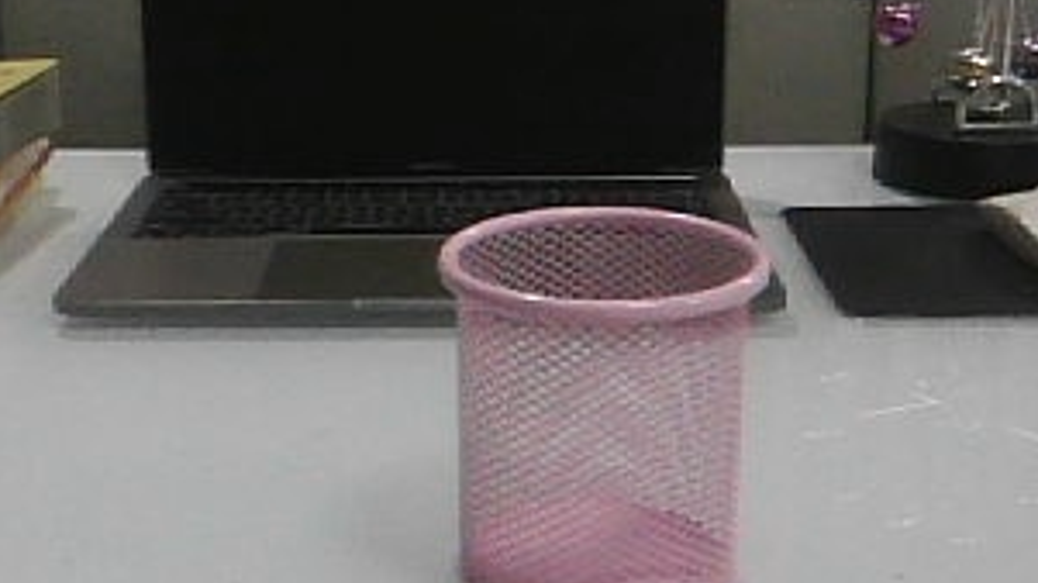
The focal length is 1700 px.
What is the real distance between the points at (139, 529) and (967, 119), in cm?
53.1
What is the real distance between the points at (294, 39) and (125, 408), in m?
0.315
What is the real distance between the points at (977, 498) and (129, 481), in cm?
27.9
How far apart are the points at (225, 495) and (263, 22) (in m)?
0.393
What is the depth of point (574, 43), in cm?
87.1
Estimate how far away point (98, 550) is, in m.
0.523
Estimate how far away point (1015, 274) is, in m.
0.744
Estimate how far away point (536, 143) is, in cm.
87.9
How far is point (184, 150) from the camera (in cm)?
88.2
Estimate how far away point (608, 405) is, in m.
0.432
